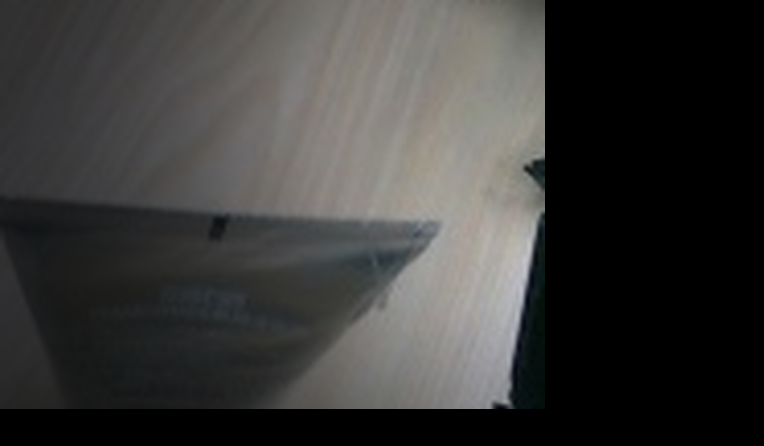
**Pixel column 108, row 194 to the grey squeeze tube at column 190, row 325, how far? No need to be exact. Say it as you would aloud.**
fifteen centimetres

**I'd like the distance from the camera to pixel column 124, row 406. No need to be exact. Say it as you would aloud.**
sixteen centimetres

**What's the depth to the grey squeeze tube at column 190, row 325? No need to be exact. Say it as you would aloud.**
fourteen centimetres

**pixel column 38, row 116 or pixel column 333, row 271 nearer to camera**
pixel column 333, row 271

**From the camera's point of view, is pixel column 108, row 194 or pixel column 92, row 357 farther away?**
pixel column 108, row 194

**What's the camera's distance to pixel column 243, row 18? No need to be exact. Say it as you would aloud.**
thirty-three centimetres

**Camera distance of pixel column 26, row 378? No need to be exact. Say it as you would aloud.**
twenty-five centimetres

